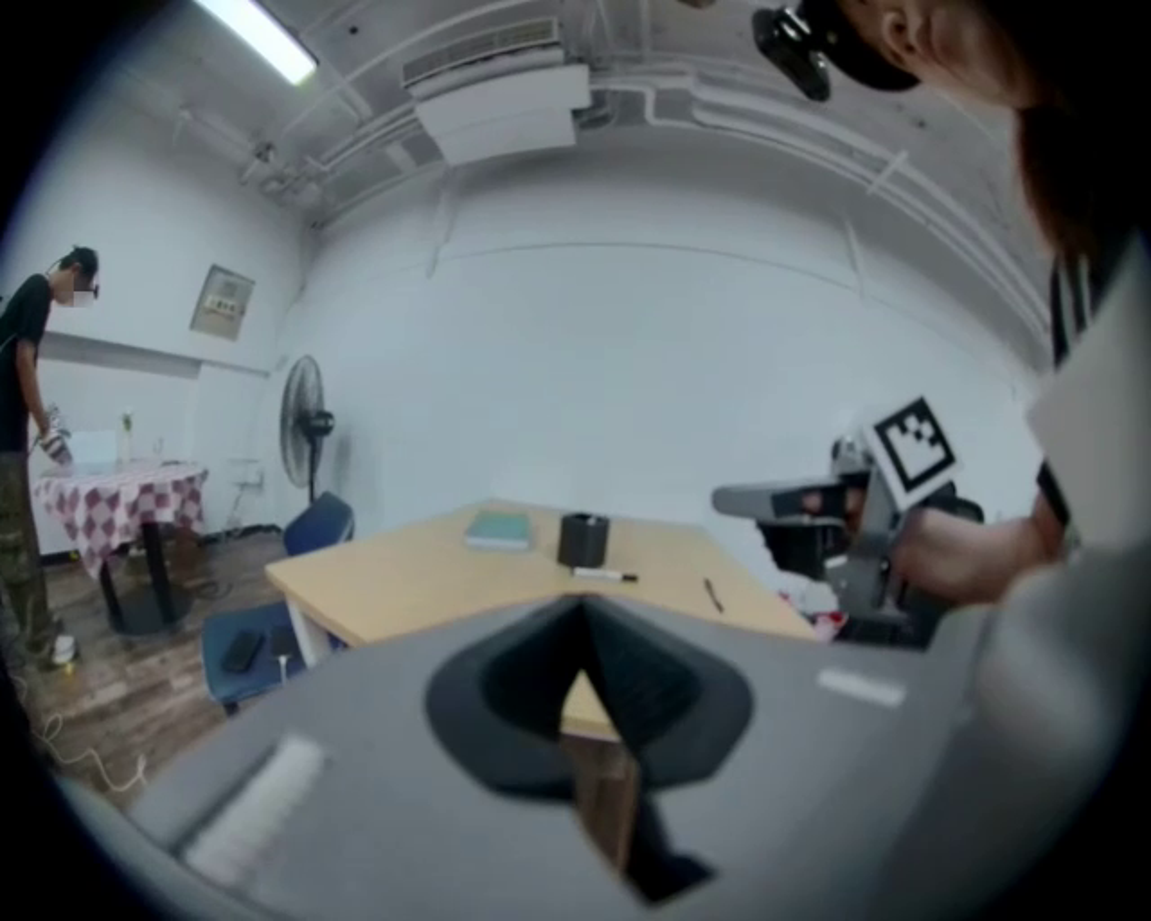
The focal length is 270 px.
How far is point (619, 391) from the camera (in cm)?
119.4
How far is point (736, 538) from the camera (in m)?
1.12
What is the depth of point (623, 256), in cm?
118.1
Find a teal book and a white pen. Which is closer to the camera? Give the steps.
Teal book: pixel (493, 529), depth ≈ 70.8 cm
White pen: pixel (578, 571), depth ≈ 55.6 cm
Depths: 55.6 < 70.8
Closer: white pen
